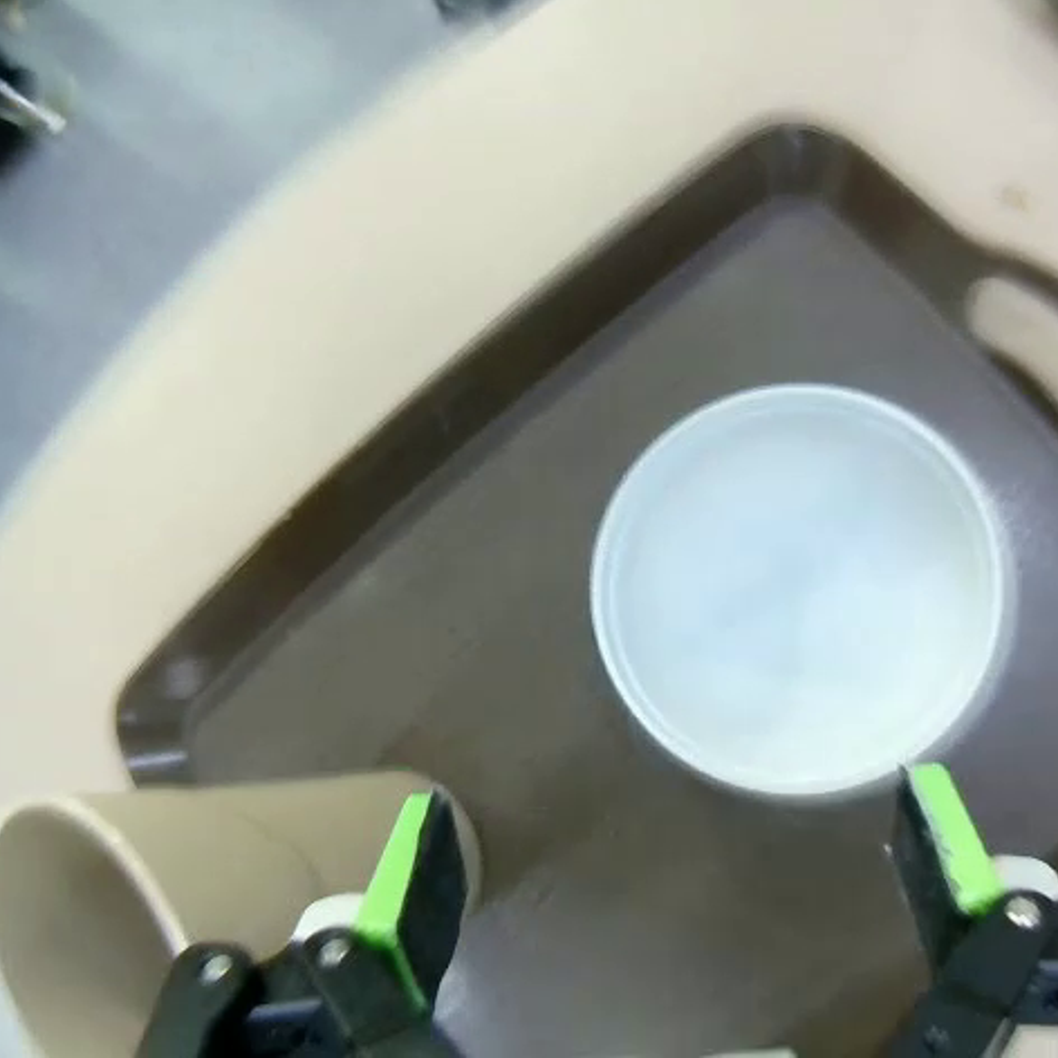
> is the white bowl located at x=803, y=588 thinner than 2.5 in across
No
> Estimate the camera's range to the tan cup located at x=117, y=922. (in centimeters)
18.3 cm
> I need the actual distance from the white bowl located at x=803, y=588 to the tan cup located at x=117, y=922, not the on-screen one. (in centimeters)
23.6 cm
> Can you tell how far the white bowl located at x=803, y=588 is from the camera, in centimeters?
25.8 cm
